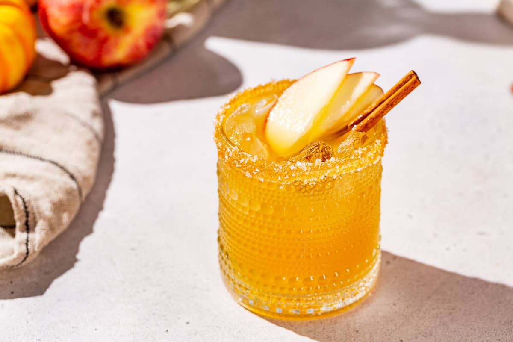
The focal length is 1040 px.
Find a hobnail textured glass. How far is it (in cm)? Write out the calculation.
Position in the image: (297, 225)
Opposite edges: (256, 88), (323, 316)
Size in the image = sqrt((323 - 256)^2 + (316 - 88)^2) = 238 px
Physical size ≈ 11.8 cm
Distance = focal length * physical size / size in the image = 1040 * 11.8 / 238 = 51.6 cm
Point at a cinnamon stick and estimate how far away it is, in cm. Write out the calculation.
Position in the image: (382, 105)
Opposite edges: (331, 136), (418, 76)
Size in the image = sqrt((418 - 331)^2 + (136 - 76)^2) = 106 px
Physical size ≈ 5.1 cm
Distance = focal length * physical size / size in the image = 1040 * 5.1 / 106 = 50.0 cm
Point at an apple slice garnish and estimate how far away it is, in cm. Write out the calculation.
Position in the image: (303, 107)
Opposite edges: (272, 148), (349, 58)
Size in the image = sqrt((349 - 272)^2 + (148 - 58)^2) = 118 px
Physical size ≈ 5.8 cm
Distance = focal length * physical size / size in the image = 1040 * 5.8 / 118 = 51.1 cm
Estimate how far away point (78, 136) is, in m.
0.65
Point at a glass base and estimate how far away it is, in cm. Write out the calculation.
Position in the image: (301, 302)
Opposite edges: (236, 301), (370, 290)
Size in the image = sqrt((370 - 236)^2 + (301 - 290)^2) = 134 px
Physical size ≈ 6.9 cm
Distance = focal length * physical size / size in the image = 1040 * 6.9 / 134 = 53.6 cm
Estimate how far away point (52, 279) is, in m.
0.57
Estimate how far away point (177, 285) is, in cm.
56.7
